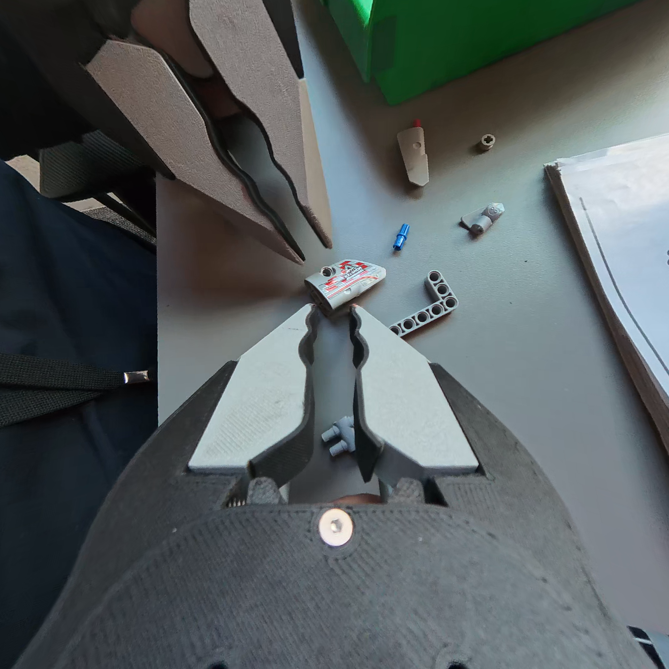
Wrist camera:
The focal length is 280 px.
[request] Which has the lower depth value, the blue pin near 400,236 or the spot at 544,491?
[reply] The spot at 544,491
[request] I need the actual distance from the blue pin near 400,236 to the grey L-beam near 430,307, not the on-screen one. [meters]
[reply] About 0.045 meters
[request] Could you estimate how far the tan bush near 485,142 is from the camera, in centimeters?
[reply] About 16.0 centimeters
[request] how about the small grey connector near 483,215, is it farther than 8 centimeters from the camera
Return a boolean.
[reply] True
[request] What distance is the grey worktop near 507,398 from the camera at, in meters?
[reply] About 0.139 meters
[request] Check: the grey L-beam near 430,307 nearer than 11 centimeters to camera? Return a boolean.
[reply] False
